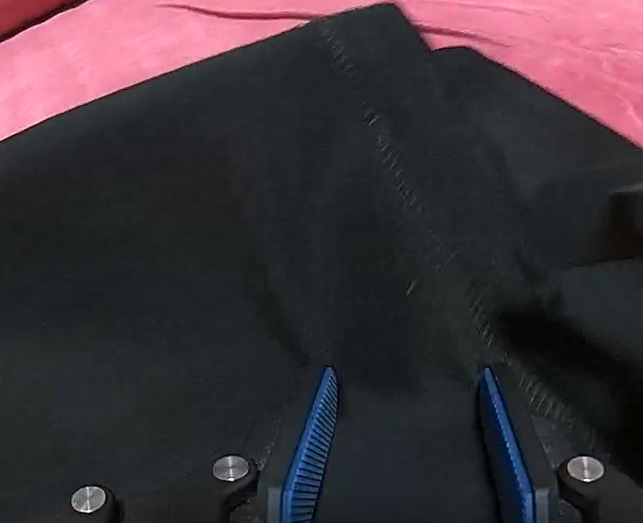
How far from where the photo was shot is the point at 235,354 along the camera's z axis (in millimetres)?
128

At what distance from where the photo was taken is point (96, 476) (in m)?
0.11

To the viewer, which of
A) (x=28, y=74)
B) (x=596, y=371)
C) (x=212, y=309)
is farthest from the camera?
(x=28, y=74)

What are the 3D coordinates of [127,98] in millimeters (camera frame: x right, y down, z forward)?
(-72, -57, 158)

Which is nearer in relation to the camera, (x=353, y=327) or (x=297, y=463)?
(x=297, y=463)

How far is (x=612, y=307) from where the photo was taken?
0.12 meters

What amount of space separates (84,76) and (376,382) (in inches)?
14.45

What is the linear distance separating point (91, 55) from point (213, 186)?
33.6cm

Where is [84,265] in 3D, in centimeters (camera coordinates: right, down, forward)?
(-7.5, 0.2, 13.9)

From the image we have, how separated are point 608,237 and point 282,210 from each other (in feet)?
0.30

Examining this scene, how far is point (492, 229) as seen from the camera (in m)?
0.13

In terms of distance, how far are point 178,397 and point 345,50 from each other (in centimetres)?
12.7

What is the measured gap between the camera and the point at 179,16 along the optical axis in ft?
1.31

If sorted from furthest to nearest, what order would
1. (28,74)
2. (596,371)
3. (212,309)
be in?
(28,74)
(212,309)
(596,371)

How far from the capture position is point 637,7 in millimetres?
353

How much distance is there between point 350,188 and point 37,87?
1.218 feet

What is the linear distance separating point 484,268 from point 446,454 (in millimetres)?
53

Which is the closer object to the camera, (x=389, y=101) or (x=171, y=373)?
(x=171, y=373)

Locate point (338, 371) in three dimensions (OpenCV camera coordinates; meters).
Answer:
(0.004, 0.028, 0.122)

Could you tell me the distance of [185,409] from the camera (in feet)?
0.39

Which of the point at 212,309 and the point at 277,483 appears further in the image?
the point at 212,309

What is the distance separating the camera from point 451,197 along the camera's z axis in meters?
0.14

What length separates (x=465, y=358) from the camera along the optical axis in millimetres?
117
